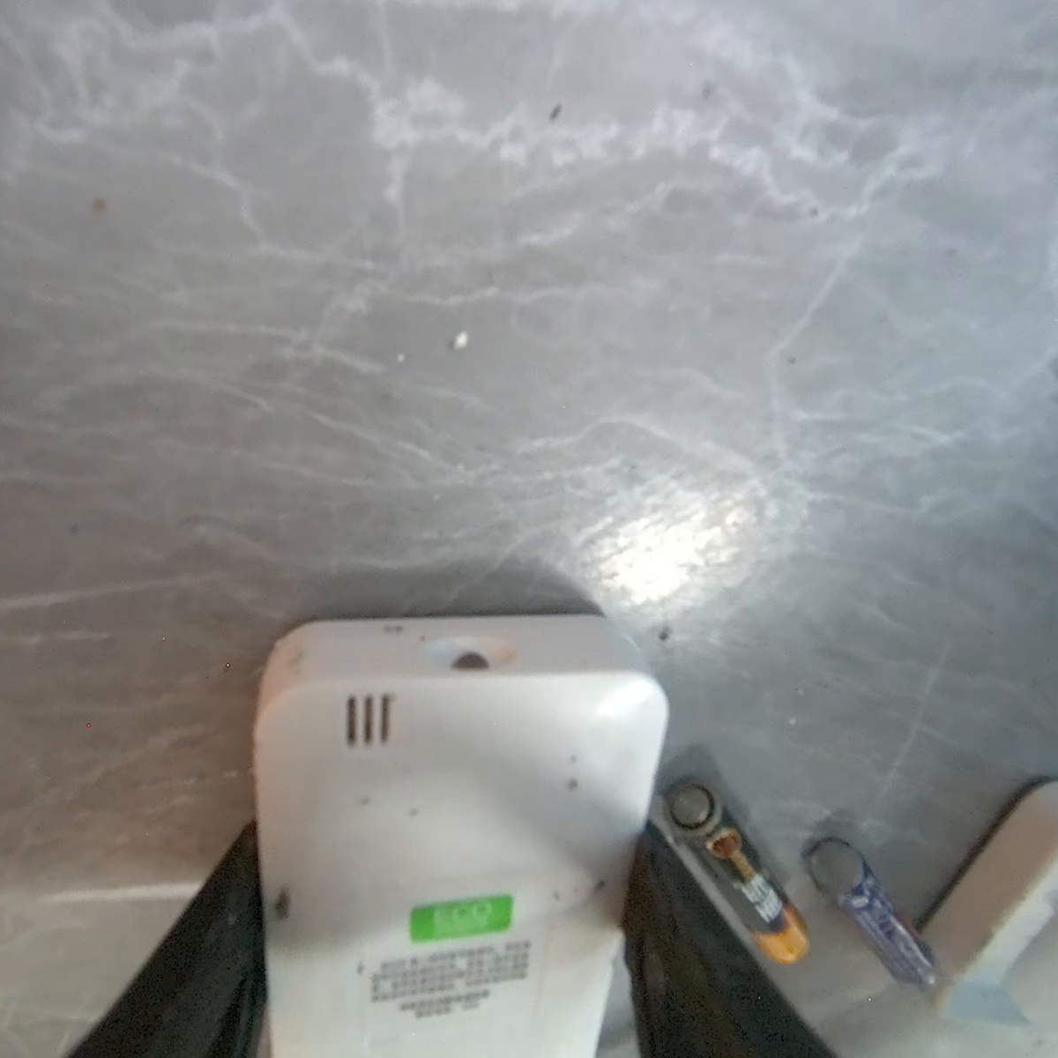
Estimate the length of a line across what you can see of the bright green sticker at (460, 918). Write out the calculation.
Actual size ~ 1.5 cm
Edge pixels: (410, 926), (511, 911)
Size in pixels = sqrt((511 - 410)**2 + (926 - 911)**2) = 102 px
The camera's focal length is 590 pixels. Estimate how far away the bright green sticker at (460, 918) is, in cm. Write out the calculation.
Depth = focal length * actual size / size in pixels = 590 * 1.5 / 102 = 8.7 cm
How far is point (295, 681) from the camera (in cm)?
7.2
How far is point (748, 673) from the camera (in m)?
0.10
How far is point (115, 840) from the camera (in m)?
0.09
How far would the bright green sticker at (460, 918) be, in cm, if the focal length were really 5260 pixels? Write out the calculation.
Depth = focal length * actual size / size in pixels = 5260 * 1.5 / 102 = 77.4 cm
